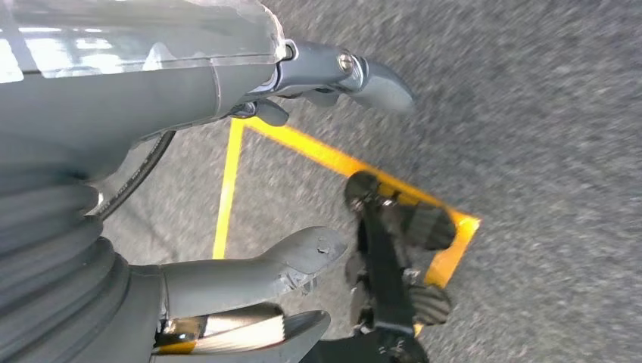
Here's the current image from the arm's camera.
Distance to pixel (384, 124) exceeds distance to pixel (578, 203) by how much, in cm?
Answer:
about 9 centimeters
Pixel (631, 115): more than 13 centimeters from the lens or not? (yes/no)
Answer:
yes
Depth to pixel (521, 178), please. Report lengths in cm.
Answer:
about 32 centimeters
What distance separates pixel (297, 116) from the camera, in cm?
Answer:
about 45 centimeters
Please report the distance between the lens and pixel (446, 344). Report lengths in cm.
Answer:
about 40 centimeters
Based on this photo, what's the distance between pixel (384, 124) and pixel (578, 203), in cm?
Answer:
about 20 centimeters
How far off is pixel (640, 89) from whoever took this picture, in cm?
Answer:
about 26 centimeters
